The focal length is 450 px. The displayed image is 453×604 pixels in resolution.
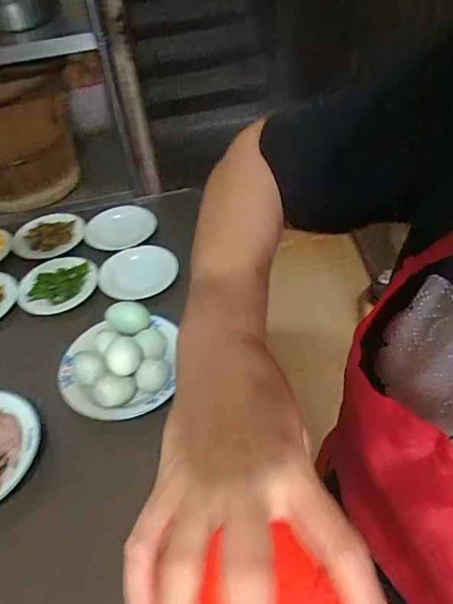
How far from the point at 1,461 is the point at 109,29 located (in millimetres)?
1142

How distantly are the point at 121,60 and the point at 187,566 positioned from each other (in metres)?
1.47

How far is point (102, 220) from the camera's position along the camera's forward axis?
807 mm

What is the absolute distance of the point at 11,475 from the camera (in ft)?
1.63

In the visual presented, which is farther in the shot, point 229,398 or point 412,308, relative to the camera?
point 412,308

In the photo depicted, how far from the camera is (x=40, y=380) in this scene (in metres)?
0.71

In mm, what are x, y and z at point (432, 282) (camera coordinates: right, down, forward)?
(112, -11, 248)

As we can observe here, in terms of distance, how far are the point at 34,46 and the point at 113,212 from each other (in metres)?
0.49

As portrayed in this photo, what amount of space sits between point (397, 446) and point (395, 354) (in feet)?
0.17

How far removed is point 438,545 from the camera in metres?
0.23

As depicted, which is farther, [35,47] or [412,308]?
[35,47]

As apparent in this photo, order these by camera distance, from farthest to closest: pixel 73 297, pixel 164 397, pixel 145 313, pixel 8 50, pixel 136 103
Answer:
pixel 136 103 > pixel 8 50 > pixel 73 297 > pixel 145 313 > pixel 164 397

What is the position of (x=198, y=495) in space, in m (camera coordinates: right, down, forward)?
(-0.012, 0.083, 0.194)

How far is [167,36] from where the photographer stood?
1862 millimetres

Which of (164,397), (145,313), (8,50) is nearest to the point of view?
(164,397)

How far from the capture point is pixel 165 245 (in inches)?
29.98

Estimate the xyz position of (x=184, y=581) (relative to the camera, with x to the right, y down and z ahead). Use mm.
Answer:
(-16, 104, 170)

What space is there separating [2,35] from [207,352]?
3.631ft

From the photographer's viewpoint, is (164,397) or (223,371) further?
(164,397)

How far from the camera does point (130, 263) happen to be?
744mm

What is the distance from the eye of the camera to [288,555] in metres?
0.19

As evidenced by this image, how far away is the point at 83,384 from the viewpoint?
561 mm

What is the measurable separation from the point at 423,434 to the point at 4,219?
132.9 cm
